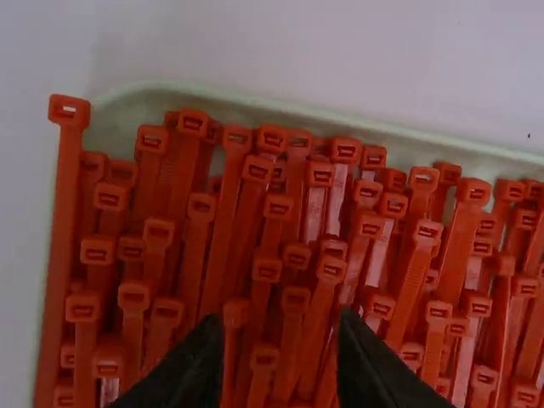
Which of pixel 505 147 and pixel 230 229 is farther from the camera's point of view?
pixel 505 147

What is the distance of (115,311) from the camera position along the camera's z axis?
10.5cm

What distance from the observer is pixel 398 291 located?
0.116 meters

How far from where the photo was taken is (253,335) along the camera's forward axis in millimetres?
113

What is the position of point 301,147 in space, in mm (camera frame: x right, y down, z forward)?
(7, -20, 111)

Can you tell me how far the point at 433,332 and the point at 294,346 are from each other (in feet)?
0.164

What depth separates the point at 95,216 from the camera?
0.103m

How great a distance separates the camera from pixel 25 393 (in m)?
0.109

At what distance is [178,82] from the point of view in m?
0.108

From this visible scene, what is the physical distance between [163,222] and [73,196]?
2.7 centimetres

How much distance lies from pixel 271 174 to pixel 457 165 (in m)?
0.071

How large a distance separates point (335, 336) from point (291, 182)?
0.056 m

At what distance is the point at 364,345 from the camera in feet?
0.230

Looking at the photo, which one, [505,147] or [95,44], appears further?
[505,147]

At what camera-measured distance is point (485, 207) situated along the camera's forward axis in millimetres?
129

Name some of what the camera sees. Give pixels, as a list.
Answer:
- cable ties (280, 221)

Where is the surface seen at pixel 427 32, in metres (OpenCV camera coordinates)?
(0.056, -0.066, 0.124)
